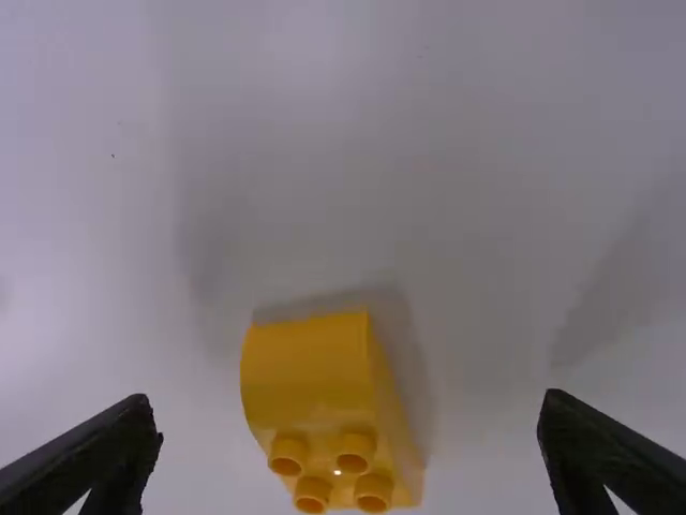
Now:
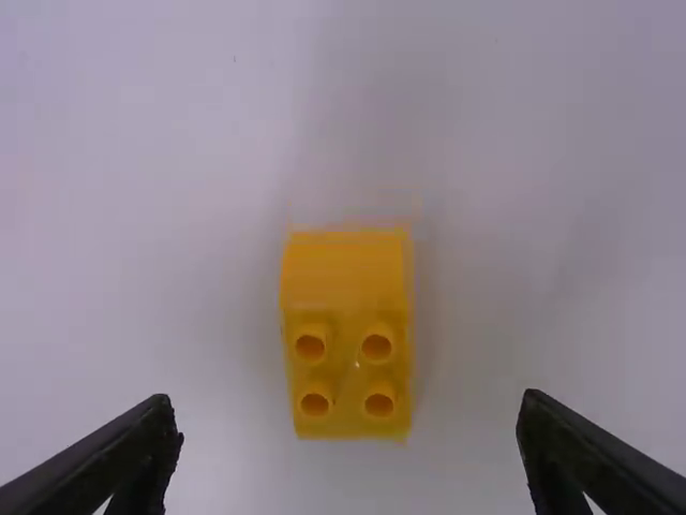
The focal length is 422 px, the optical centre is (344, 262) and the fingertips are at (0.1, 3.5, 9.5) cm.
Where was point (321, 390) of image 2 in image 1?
[312, 495]
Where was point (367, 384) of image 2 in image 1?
[354, 487]
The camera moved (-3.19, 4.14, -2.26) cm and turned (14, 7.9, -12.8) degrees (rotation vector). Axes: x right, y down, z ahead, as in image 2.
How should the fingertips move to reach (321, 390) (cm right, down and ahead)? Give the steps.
Same point in image 1: (312, 495)
Lens distortion: small
Without the rotation = (312, 495) rotated by (-14, -7.9, 12.8) degrees = (164, 640)
Parallax in y = 640 − 390 = 250 px
Pixels from centre = 640 − 262 = 378 px
Depth = (focal length × move down − pixels from centre × move ahead) ÷ parallax = (422 × 4.14 − 378 × (-2.26)) ÷ 250 = (1747.08 − (-854.28)) ÷ 250 = 2601.36 ÷ 250 = 10.4 cm
Right of the camera = (x − centre x) × depth ÷ focal length = (321 − 344) × 10.4 ÷ 422 = -0.6 cm
Down from the camera = (y − centre y) × depth ÷ focal length = (390 − 262) × 10.4 ÷ 422 = 3.2 cm
From the fingertips = (right, down, depth) − fingertips = (-0.6, 3.2, 10.4) − (0.1, 3.5, 9.5) = (-0.7, -0.3, 0.9) cm
Is that point where the fingertips would close? maybe
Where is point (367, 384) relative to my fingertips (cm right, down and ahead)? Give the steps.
Same point in image 1: (354, 487)
Lens distortion: small
Without the rotation = (354, 487) rotated by (-14, -7.9, 12.8) degrees = (218, 636)
Parallax in y = 636 − 384 = 252 px
Pixels from centre = 636 − 262 = 374 px
Depth = (focal length × move down − pixels from centre × move ahead) ÷ parallax = (422 × 4.14 − 374 × (-2.26)) ÷ 252 = (1747.08 − (-845.24)) ÷ 252 = 2592.32 ÷ 252 = 10.3 cm
Right of the camera = (x − centre x) × depth ÷ focal length = (367 − 344) × 10.3 ÷ 422 = 0.6 cm
Down from the camera = (y − centre y) × depth ÷ focal length = (384 − 262) × 10.3 ÷ 422 = 3.0 cm
From the fingertips = (right, down, depth) − fingertips = (0.6, 3.0, 10.3) − (0.1, 3.5, 9.5) = (0.5, -0.5, 0.8) cm
Is that point where the fingertips would close? maybe
